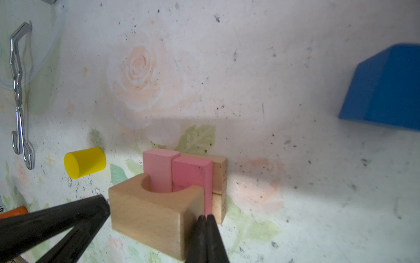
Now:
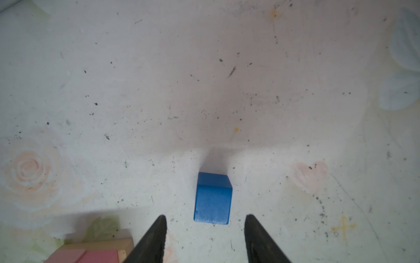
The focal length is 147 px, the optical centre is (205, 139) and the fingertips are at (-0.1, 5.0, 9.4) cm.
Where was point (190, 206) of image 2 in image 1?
[323, 124]
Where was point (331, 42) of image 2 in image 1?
out of view
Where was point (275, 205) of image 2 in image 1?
out of view
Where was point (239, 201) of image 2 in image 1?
out of view
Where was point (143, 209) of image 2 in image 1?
[247, 122]
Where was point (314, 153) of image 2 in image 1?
out of view
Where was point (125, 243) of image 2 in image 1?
[219, 160]
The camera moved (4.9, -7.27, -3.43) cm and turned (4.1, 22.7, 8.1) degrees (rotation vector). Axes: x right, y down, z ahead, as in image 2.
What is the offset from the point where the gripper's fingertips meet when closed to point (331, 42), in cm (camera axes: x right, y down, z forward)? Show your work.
Match in image 1: out of view, so can't triangulate
Depth: about 13.5 cm
Right of the camera: about 11.5 cm
Down from the camera: about -8.3 cm
From the fingertips = (right, down, depth) - fingertips = (11.5, -8.3, 13.5) - (-0.1, 5.0, 9.4) = (11.6, -13.3, 4.1) cm
Between the fingers? no
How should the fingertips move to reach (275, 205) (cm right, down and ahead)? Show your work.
Match in image 1: out of view, so can't triangulate
Depth: about 15.2 cm
Right of the camera: about 7.2 cm
Down from the camera: about 6.4 cm
From the fingertips = (right, down, depth) - fingertips = (7.2, 6.4, 15.2) - (-0.1, 5.0, 9.4) = (7.3, 1.4, 5.8) cm
Between the fingers? no
